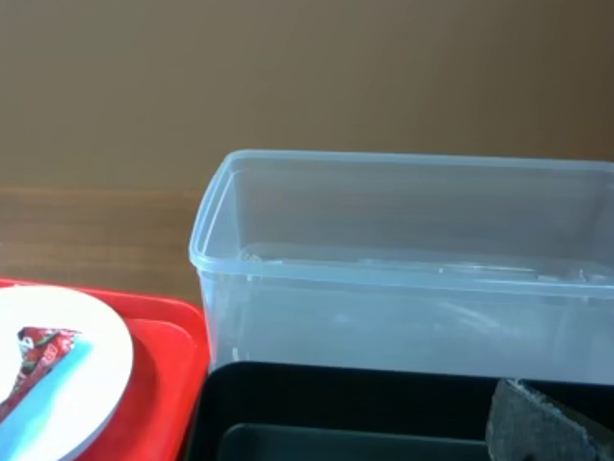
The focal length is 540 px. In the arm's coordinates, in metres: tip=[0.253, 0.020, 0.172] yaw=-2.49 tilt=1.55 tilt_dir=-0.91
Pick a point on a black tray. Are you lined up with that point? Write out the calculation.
Black tray: pixel (322, 437)
Where the gripper would land if it went straight down: below the image
Error right in the image ≈ 0.049 m
Error up in the image ≈ 0.152 m
Image right, in the arm's axes = (cos(yaw), sin(yaw)) = (cos(-2.49), sin(-2.49)) = (-0.795, -0.606)
Image up, in the arm's axes = (-sin(yaw), cos(yaw)) = (0.606, -0.795)
Move = error right × image right + error up × image up = 0.049 × (-0.795, -0.606) + 0.152 × (0.606, -0.795) = (0.053, -0.151) m
Goal = tip + move = (0.253, 0.020) + (0.053, -0.151) = (0.306, -0.131) m
Distance to move = √(0.053² + (-0.151)²) = 0.160 m
Lined up (within 0.02 m)? 0.160 ≥ 0.02, so no
